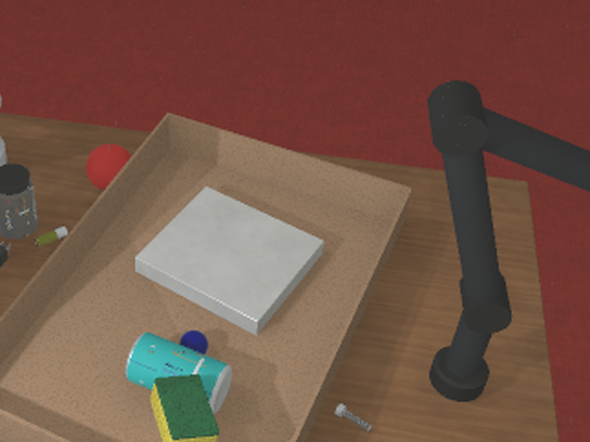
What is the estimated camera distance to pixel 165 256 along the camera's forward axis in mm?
1310

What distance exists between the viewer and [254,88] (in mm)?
2787

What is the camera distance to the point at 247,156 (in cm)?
147.2

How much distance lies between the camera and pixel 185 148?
1.510 meters

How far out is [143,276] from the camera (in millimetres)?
1318

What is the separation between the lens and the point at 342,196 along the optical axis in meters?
1.455

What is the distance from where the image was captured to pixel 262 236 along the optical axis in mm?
1359

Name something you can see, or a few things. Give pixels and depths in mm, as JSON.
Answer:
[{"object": "sponge", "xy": [183, 415], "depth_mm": 1053}, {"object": "box", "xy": [229, 258], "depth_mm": 1321}, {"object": "can", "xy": [176, 364], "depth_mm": 1136}]

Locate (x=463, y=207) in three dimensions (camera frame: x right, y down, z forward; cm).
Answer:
(17.2, -1.5, 101.6)

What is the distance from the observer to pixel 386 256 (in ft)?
4.486

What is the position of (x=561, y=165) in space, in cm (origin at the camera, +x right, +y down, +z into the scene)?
(26.8, -5.8, 100.7)
